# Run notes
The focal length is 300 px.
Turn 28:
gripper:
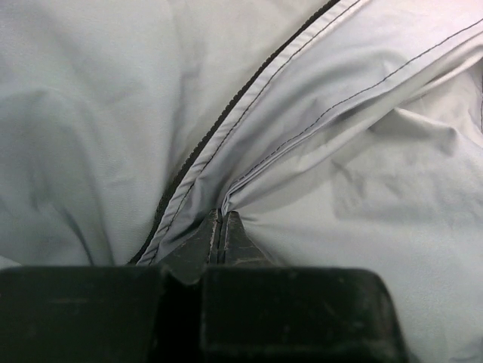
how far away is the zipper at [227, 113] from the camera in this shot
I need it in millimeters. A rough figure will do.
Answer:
154
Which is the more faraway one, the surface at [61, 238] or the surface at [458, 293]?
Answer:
surface at [458, 293]
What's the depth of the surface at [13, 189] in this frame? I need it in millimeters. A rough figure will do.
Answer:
133
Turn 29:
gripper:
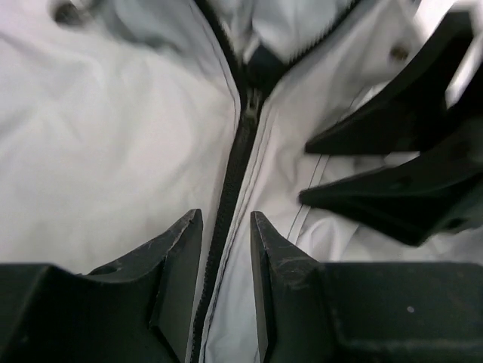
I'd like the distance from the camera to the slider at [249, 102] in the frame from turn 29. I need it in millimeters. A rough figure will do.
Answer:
216
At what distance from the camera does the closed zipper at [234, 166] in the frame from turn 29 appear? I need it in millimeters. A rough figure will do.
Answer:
206
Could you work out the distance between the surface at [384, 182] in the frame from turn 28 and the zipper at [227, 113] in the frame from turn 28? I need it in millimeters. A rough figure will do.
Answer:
99
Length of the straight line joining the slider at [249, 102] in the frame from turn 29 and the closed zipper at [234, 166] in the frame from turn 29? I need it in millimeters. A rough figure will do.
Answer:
50
